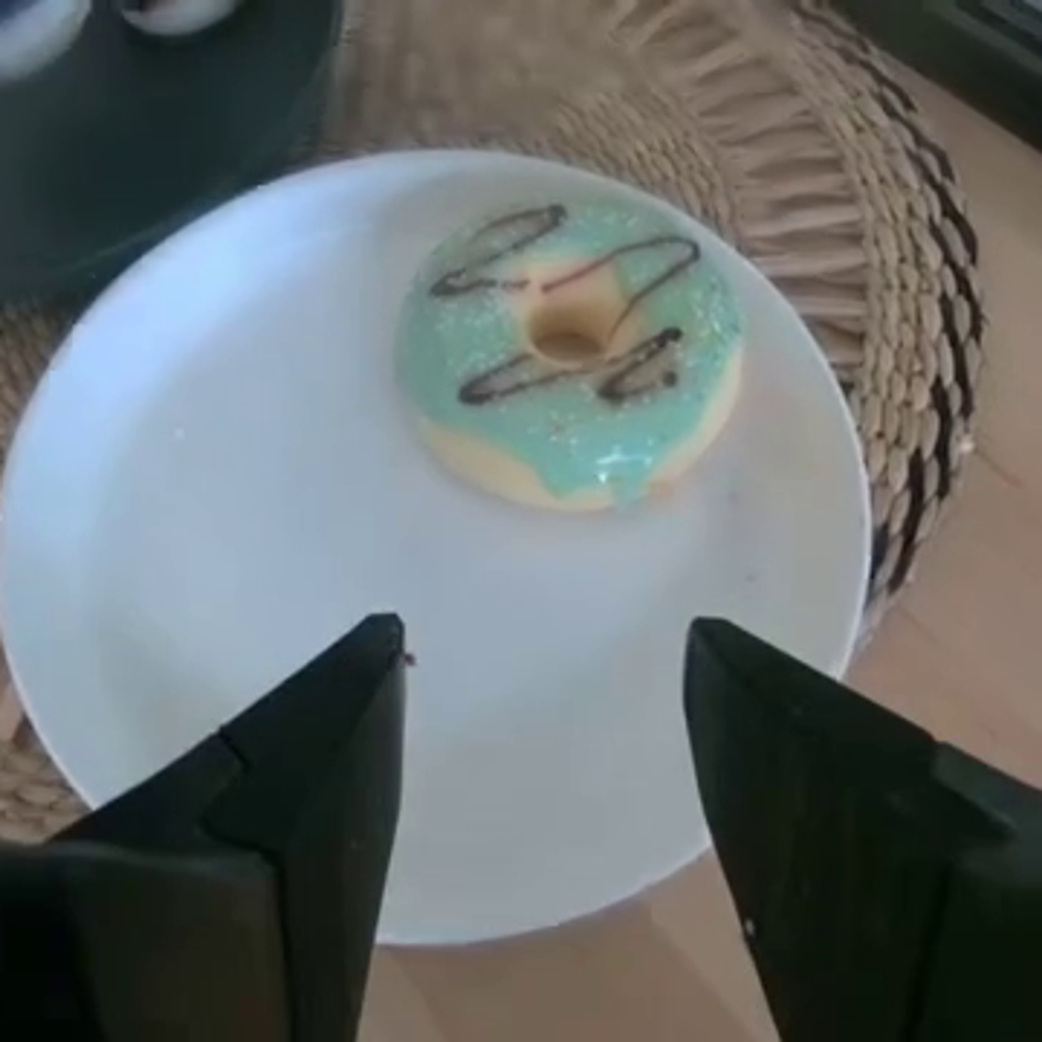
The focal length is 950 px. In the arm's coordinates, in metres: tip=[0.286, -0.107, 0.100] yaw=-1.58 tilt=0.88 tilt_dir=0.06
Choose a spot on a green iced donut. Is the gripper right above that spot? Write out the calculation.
Green iced donut: at (571, 342)
Spot straight below the gripper: (554, 833)
Error right in the image ≈ 0.008 m
Error up in the image ≈ 0.110 m
Image right, in the arm's axes = (cos(yaw), sin(yaw)) = (cos(-1.58), sin(-1.58)) = (-0.009, -1.000)
Image up, in the arm's axes = (-sin(yaw), cos(yaw)) = (1.000, -0.009)
Move = error right × image right + error up × image up = 0.008 × (-0.009, -1.000) + 0.110 × (1.000, -0.009) = (0.110, -0.009) m
Target = tip + move = (0.286, -0.107) + (0.110, -0.009) = (0.396, -0.116) m
Distance to move = √(0.110² + (-0.009)²) = 0.110 m
Lined up (within 0.02 m)? 0.110 ≥ 0.02, so no
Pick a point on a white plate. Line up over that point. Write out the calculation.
White plate: at (206, 551)
Spot straight below the gripper: (554, 833)
Error right in the image ≈ -0.082 m
Error up in the image ≈ 0.067 m
Image right, in the arm's axes = (cos(yaw), sin(yaw)) = (cos(-1.58), sin(-1.58)) = (-0.009, -1.000)
Image up, in the arm's axes = (-sin(yaw), cos(yaw)) = (1.000, -0.009)
Move = error right × image right + error up × image up = -0.082 × (-0.009, -1.000) + 0.067 × (1.000, -0.009) = (0.068, 0.081) m
Target = tip + move = (0.286, -0.107) + (0.068, 0.081) = (0.354, -0.026) m
Distance to move = √(0.068² + 0.081²) = 0.106 m
Lined up already (within 0.02 m)? 0.106 ≥ 0.02, so no
